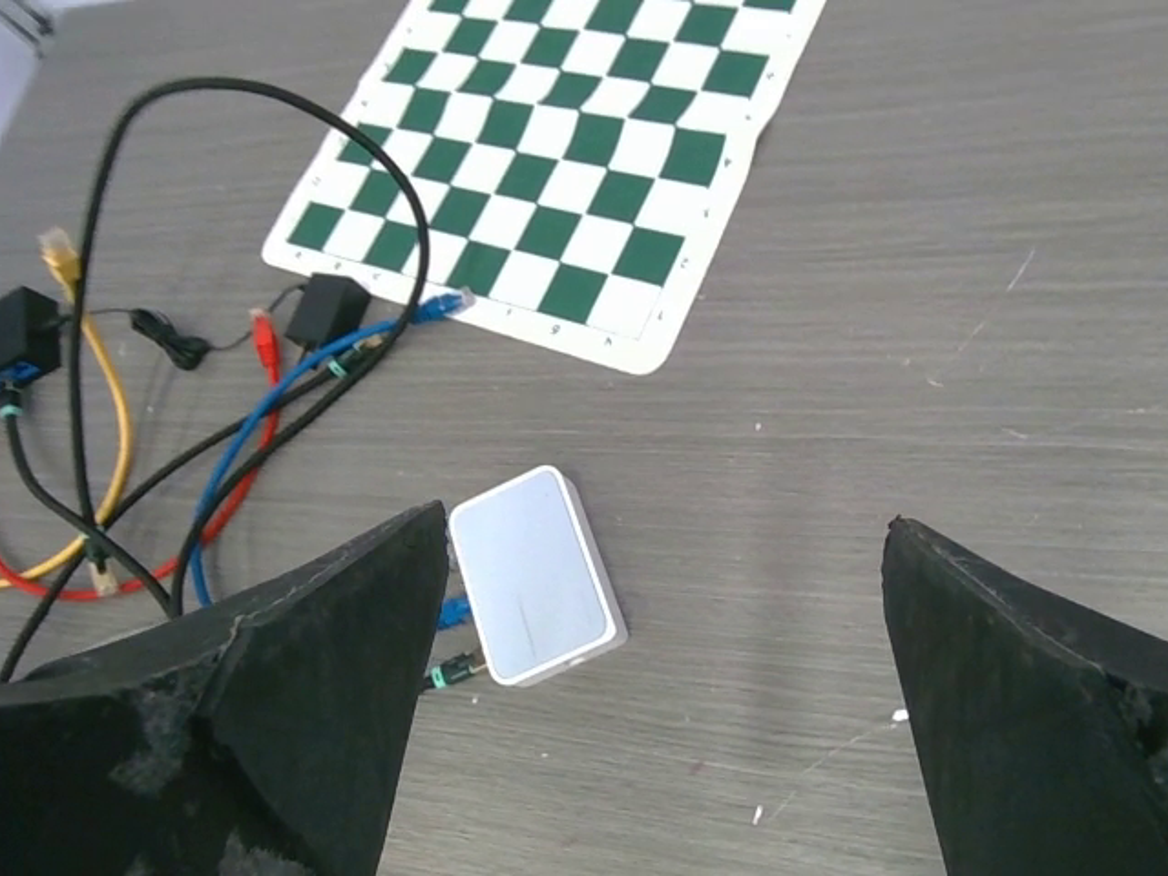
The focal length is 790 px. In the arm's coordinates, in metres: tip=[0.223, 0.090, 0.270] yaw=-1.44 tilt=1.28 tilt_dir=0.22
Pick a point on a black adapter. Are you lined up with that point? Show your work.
Black adapter: pixel (334, 300)
Spot straight below the gripper: (806, 669)
Error right in the image ≈ -0.286 m
Error up in the image ≈ 0.233 m
Image right, in the arm's axes = (cos(yaw), sin(yaw)) = (cos(-1.44), sin(-1.44)) = (0.130, -0.991)
Image up, in the arm's axes = (-sin(yaw), cos(yaw)) = (0.991, 0.130)
Move = error right · image right + error up · image up = -0.286 · (0.130, -0.991) + 0.233 · (0.991, 0.130) = (0.194, 0.314) m
New position = tip + move = (0.223, 0.090) + (0.194, 0.314) = (0.417, 0.404) m
Distance to move = √(0.194² + 0.314²) = 0.369 m
Lined up (within 0.02 m)? 0.369 ≥ 0.02, so no
